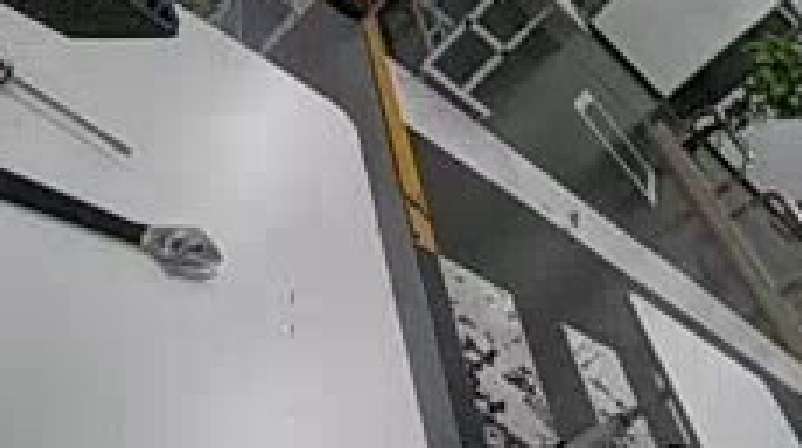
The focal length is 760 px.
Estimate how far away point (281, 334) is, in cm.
63.5
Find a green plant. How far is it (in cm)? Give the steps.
Location: (775, 96)
Opposite edges: (758, 41), (772, 117)
Size in the image = √((772 − 758)² + (117 − 41)²) = 77 px
Physical size ≈ 71.4 cm
Depth = focal length × physical size / size in the image = 760 × 71.4 / 77 = 704.7 cm
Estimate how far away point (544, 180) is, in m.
4.184
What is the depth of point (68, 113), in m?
0.611
